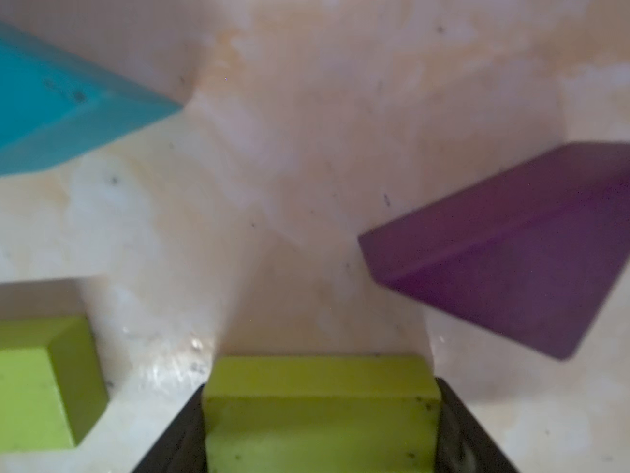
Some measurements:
Range to the point at (168,427)?
Answer: approximately 8.0 centimeters
Let me know the depth of the lime block seen at (321,437).
Answer: approximately 8.4 centimeters
How far away does the point at (442,369) sit from the point where this was shot?
Answer: approximately 10.1 centimeters
Estimate the camera's range to the point at (385,453).
Answer: approximately 8.5 centimeters
